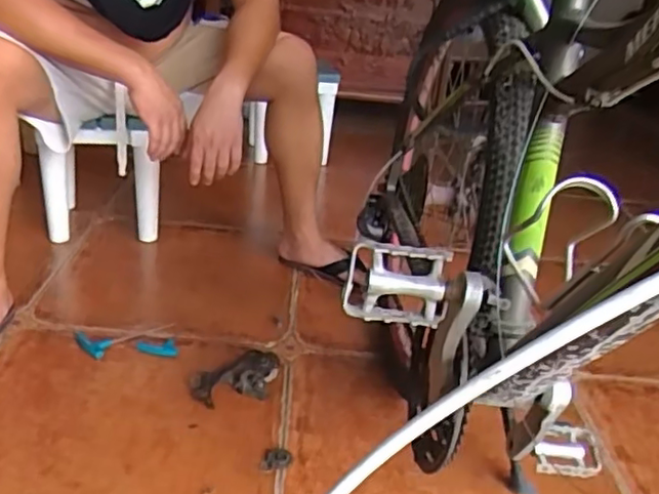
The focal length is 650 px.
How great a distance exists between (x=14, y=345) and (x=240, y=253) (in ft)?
1.697

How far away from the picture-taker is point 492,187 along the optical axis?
2.466ft

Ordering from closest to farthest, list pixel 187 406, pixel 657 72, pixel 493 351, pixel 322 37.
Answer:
pixel 657 72 < pixel 493 351 < pixel 187 406 < pixel 322 37

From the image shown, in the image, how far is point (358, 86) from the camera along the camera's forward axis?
2453mm

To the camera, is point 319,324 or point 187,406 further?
point 319,324

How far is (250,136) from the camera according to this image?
209.1cm

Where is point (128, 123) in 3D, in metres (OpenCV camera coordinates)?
(-0.396, -0.243, 1.273)

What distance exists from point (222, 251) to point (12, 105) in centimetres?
54.5

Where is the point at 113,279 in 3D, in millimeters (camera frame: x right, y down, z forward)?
(-427, 64, 1275)

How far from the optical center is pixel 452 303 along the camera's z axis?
0.549 m

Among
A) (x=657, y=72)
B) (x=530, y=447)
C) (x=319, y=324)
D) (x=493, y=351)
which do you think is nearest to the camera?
(x=657, y=72)

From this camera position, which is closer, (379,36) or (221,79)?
(221,79)

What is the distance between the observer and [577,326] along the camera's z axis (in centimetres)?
15.4

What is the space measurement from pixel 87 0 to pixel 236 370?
0.632m

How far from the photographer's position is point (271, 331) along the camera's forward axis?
119.0 centimetres

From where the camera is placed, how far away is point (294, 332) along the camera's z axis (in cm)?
122.0

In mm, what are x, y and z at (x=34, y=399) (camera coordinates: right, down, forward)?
(-445, 229, 968)

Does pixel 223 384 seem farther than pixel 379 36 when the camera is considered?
No

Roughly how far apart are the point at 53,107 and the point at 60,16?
7.73 inches

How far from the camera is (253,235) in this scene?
1.545 m

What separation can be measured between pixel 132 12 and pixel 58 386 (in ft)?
2.032

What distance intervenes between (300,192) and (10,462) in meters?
0.708

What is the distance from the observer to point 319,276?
1371 mm
